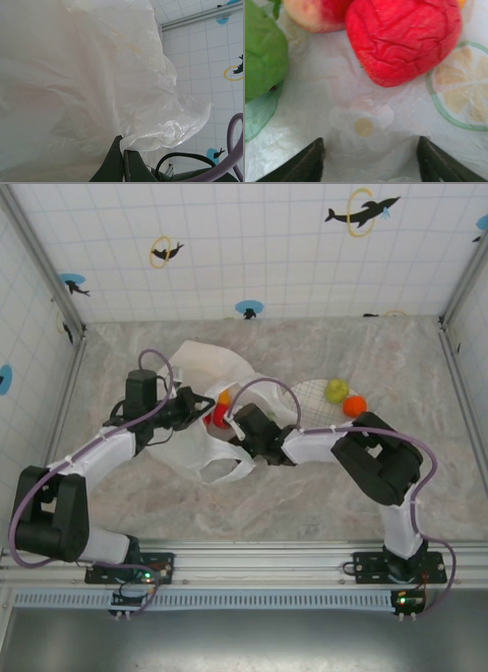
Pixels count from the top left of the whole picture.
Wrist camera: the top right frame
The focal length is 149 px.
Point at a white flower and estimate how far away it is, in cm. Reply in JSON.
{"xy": [364, 127], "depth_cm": 10.1}
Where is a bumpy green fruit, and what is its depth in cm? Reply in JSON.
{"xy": [262, 49], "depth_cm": 7.5}
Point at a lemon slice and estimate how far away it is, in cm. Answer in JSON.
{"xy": [461, 87], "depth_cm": 10.6}
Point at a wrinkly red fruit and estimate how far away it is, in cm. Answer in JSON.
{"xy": [404, 38], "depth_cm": 6.5}
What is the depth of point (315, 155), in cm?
8.1
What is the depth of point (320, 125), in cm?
10.3
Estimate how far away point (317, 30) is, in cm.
10.3
